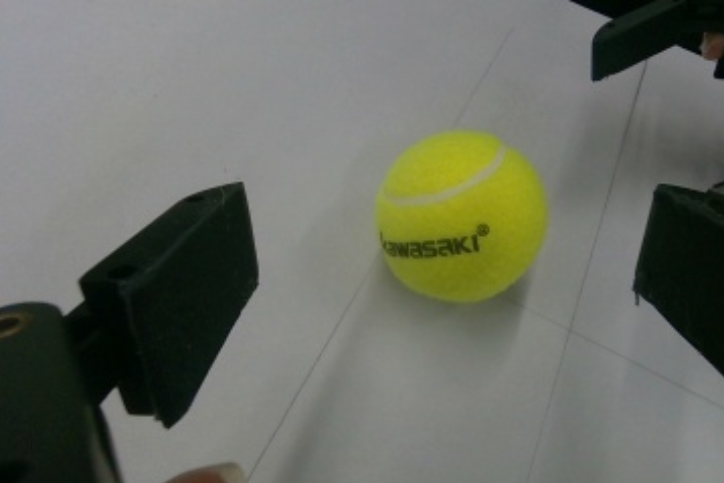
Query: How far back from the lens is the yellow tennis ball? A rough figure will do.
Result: ~6 inches
